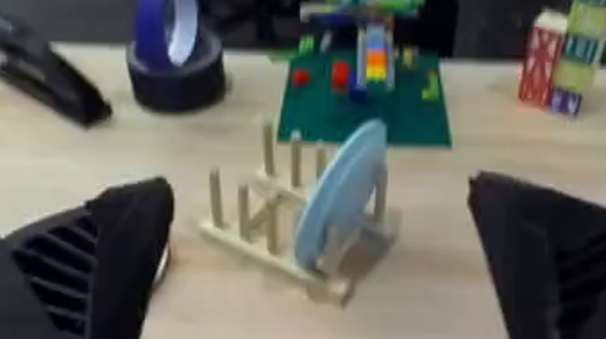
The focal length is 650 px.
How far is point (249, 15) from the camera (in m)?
2.365
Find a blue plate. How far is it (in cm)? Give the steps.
Location: (335, 207)
Opposite edges: (304, 267), (382, 123)
Size in the image = √((382 − 304)² + (267 − 123)²) = 164 px
Actual size ≈ 11.0 cm
Depth = focal length × actual size ÷ size in the image = 650 × 11.0 ÷ 164 = 43.6 cm
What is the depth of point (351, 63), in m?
0.688
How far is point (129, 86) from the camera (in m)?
0.674
